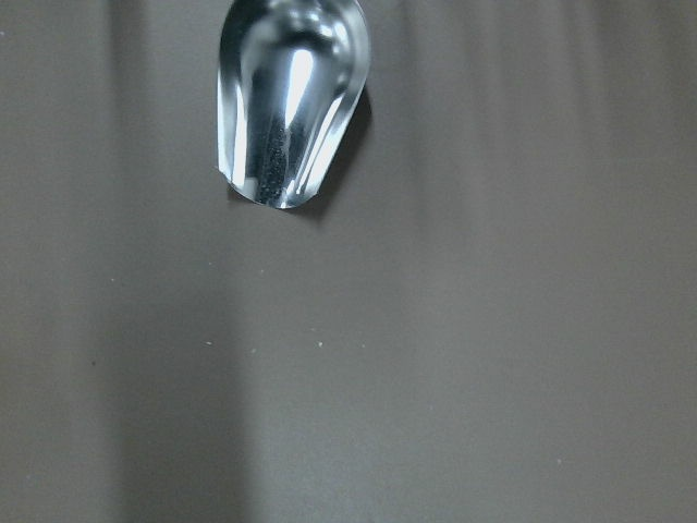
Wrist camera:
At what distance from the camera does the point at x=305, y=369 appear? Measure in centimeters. 35.1 centimeters
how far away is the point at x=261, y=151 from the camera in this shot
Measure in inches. 13.5 inches
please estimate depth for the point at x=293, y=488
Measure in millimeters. 346 millimeters
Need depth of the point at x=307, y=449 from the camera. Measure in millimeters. 348 millimeters
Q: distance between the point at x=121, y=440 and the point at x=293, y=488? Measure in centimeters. 12.2 centimeters
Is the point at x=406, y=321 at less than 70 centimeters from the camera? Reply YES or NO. YES
